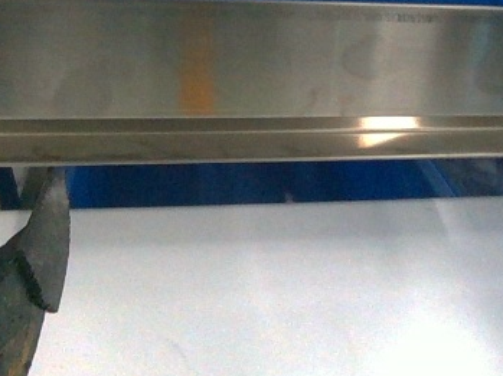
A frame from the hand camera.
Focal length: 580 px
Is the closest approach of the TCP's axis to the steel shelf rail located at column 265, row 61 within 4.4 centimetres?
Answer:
no
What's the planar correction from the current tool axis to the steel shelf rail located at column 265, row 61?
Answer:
right by 0.4 centimetres, then down by 6.1 centimetres
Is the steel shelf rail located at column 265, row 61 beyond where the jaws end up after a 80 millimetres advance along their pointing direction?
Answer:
yes
